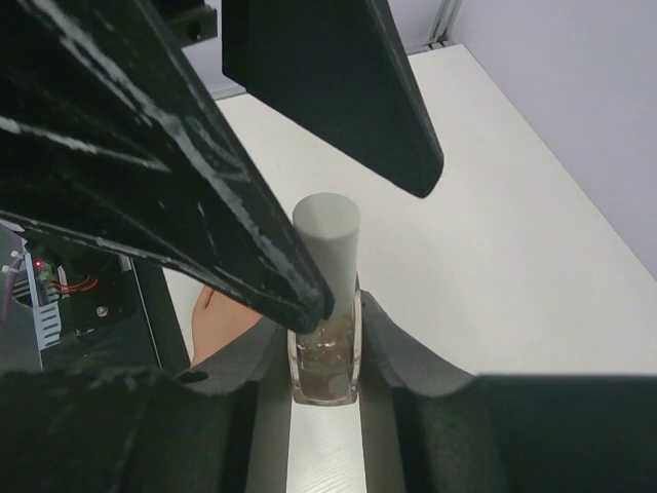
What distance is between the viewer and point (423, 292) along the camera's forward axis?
58.3cm

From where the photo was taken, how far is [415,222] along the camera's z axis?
635mm

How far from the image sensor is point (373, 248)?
60.7 cm

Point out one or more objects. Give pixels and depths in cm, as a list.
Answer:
- polish bottle (324, 375): 11.2 cm

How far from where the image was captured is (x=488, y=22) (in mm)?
763

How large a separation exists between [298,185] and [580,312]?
47.2 cm

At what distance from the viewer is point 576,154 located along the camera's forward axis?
27.00 inches

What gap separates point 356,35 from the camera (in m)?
0.096

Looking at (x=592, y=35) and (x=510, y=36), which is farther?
(x=510, y=36)

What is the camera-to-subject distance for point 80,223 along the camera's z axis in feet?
0.250

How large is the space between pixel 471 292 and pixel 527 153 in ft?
1.018

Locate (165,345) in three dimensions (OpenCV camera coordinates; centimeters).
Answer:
(-21.2, 12.2, 51.6)

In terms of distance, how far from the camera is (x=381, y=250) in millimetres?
607

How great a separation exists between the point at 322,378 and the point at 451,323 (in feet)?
1.609

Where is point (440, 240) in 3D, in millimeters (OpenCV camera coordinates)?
(173, -17, 624)

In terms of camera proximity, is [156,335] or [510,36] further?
[510,36]

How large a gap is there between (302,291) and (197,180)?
2.6 centimetres

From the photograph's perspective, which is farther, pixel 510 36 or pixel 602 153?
pixel 510 36
